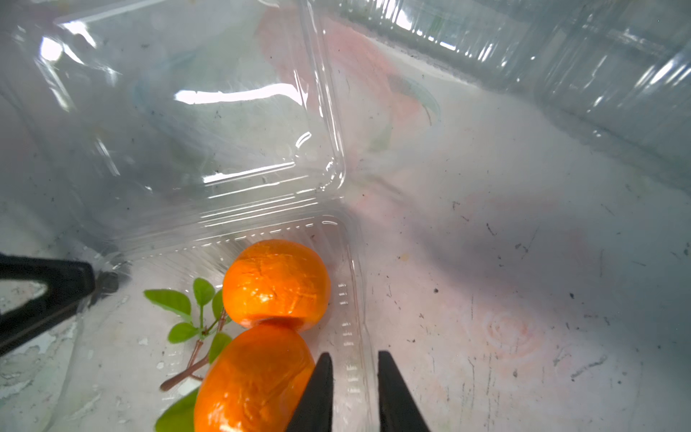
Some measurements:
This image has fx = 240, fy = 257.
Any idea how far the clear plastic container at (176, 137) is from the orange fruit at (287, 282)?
Approx. 7 inches
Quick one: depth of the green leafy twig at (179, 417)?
Approx. 7 inches
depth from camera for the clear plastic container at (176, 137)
Approx. 9 inches
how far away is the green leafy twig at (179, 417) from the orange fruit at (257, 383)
Approx. 5 inches
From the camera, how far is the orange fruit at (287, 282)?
Approx. 5 inches
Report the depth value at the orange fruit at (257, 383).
Approx. 5 inches
